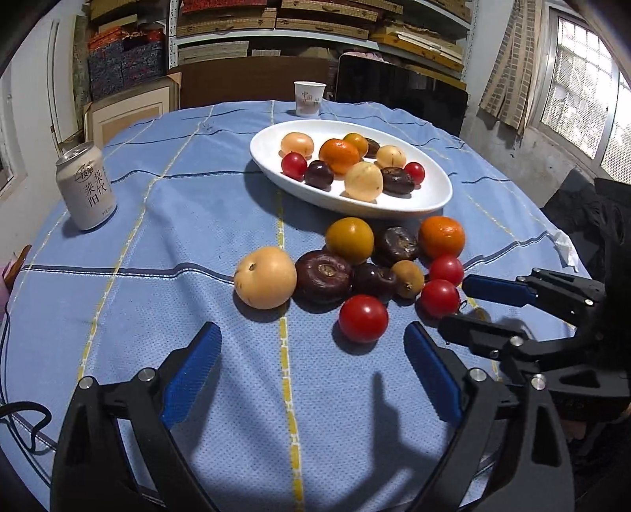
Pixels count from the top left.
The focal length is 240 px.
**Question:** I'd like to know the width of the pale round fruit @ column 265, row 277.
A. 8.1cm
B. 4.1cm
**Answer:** B.

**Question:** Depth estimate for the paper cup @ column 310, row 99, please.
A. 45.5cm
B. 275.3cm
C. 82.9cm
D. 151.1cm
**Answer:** A.

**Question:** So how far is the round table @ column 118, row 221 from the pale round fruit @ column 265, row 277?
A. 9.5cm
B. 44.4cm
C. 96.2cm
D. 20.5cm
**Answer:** D.

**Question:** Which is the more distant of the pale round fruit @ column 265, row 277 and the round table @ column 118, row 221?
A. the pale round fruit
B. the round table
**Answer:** B.

